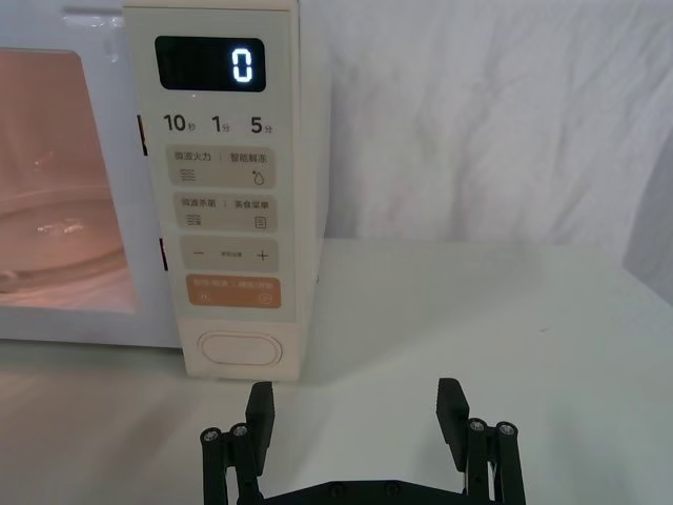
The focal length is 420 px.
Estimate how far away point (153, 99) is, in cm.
20.9
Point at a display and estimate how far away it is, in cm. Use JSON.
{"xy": [240, 65], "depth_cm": 20.0}
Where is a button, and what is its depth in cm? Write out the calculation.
Location: (240, 350)
Endpoints: (197, 345), (280, 352)
Apparent span = sqrt((280 - 197)**2 + (352 - 345)**2) = 83 px
Actual span ~ 5.7 cm
Depth = focal length * actual span / apparent span = 420 * 5.7 / 83 = 28.8 cm
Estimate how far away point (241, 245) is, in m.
0.245
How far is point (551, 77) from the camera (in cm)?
52.8
